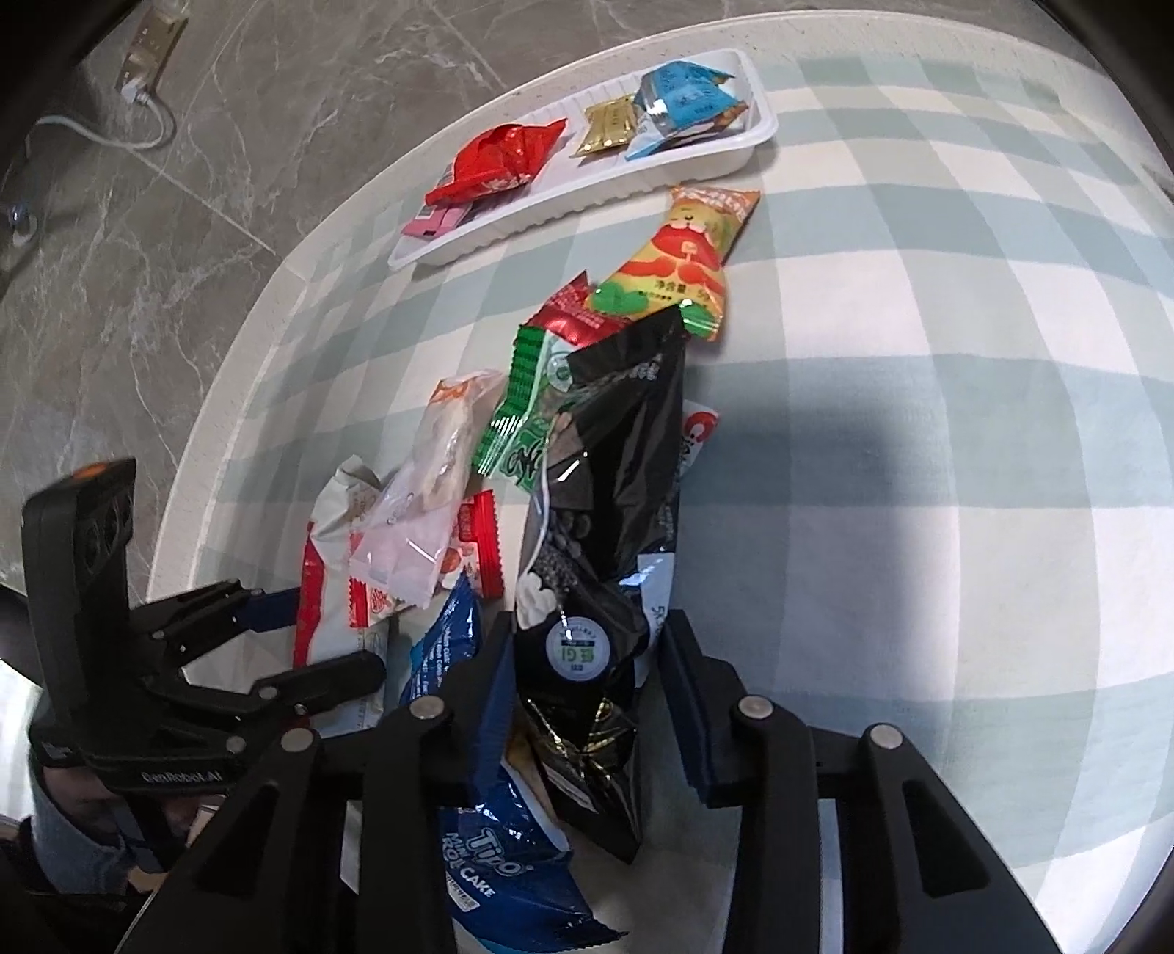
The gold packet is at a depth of 0.24 metres.
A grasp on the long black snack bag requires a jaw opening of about 0.04 metres.
